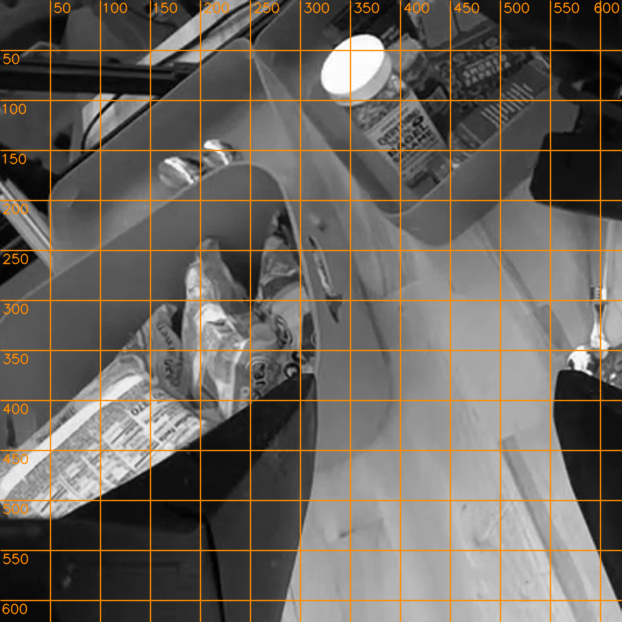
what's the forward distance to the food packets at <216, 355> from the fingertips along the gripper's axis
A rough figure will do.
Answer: 22 cm
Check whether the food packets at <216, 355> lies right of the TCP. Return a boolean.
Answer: false
